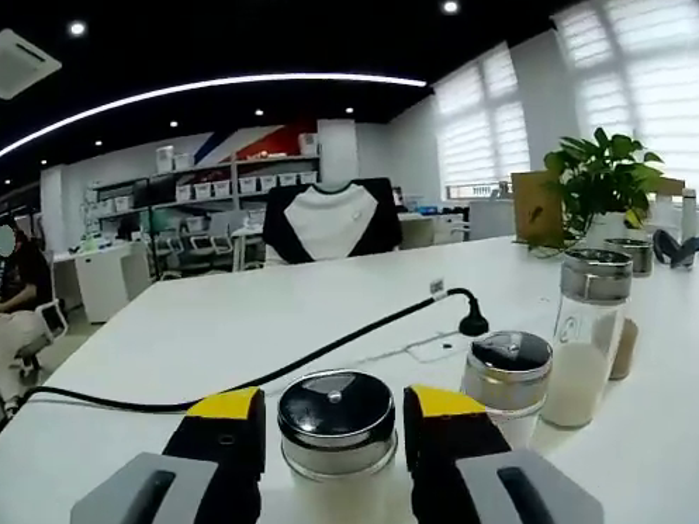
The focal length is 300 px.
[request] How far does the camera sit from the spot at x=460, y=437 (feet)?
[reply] About 0.2 feet
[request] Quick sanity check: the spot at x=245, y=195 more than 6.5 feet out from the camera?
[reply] Yes
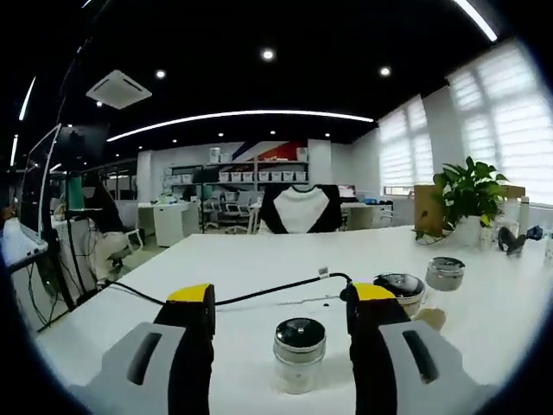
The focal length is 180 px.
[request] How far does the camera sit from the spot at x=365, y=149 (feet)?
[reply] About 13.9 feet
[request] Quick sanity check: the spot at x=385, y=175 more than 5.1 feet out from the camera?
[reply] Yes
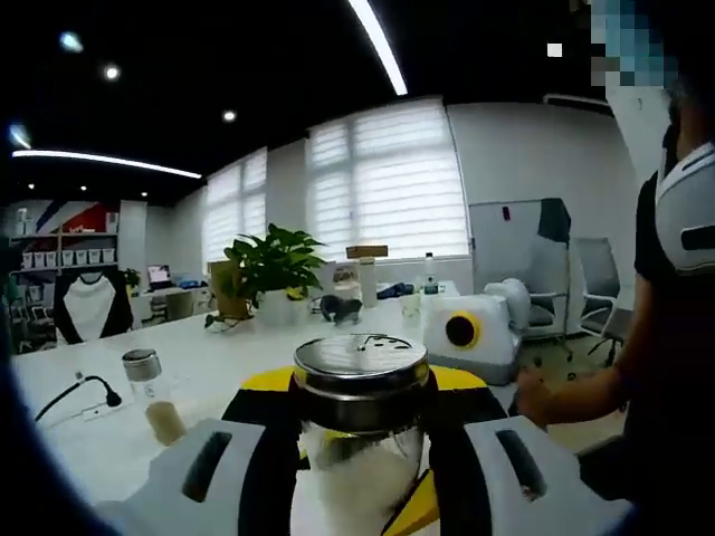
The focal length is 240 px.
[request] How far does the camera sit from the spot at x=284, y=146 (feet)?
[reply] About 8.9 feet
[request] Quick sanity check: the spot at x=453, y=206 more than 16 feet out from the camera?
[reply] No
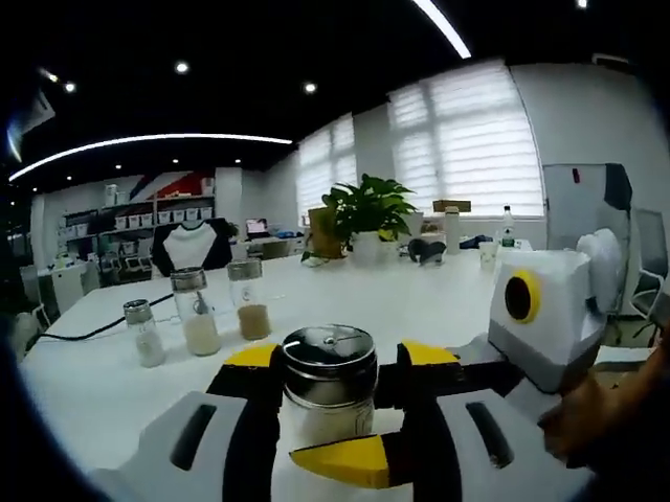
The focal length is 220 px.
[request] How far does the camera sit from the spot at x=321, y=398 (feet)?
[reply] About 0.3 feet
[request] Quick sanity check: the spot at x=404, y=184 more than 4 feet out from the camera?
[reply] Yes
